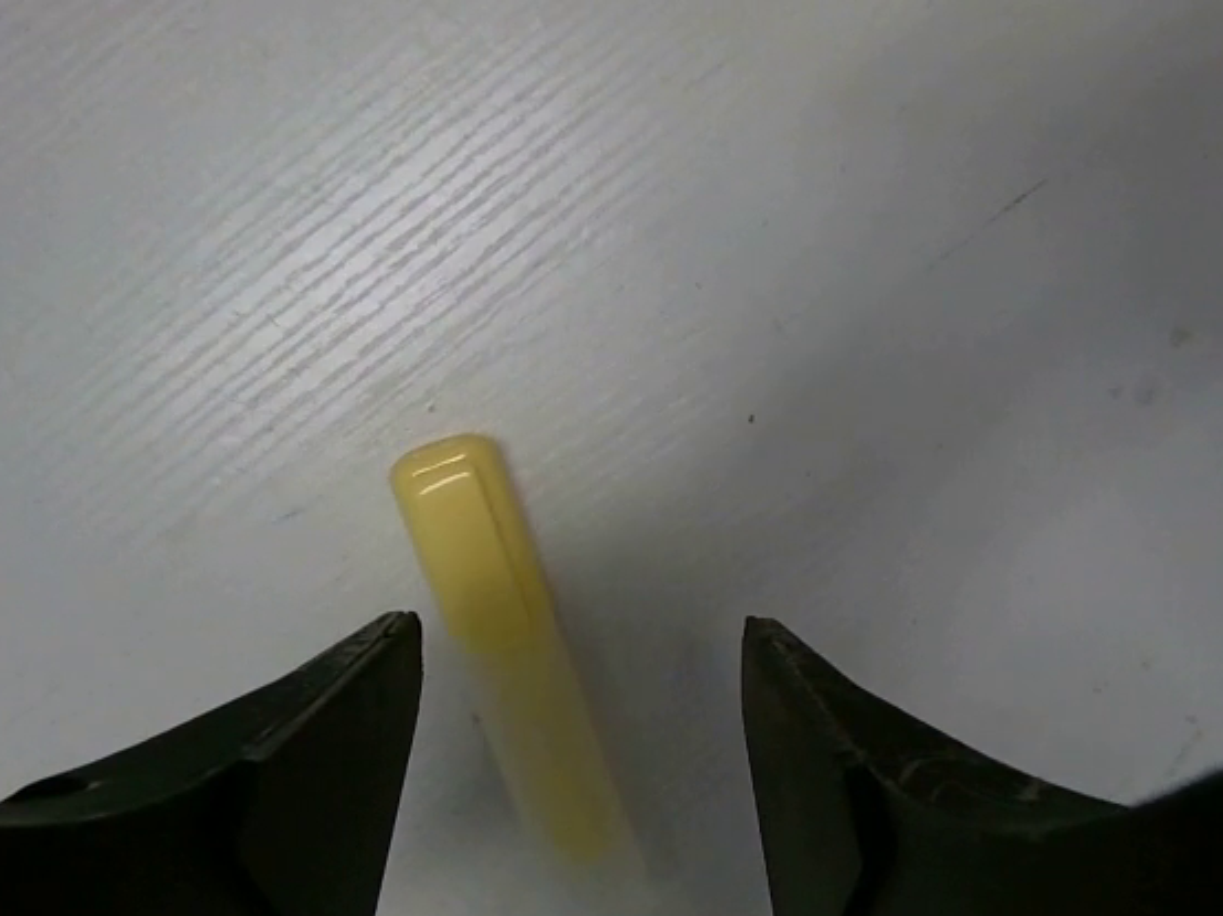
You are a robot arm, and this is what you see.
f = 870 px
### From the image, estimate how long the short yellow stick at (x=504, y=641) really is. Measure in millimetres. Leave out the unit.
107

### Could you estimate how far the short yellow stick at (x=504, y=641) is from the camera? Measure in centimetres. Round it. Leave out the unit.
19

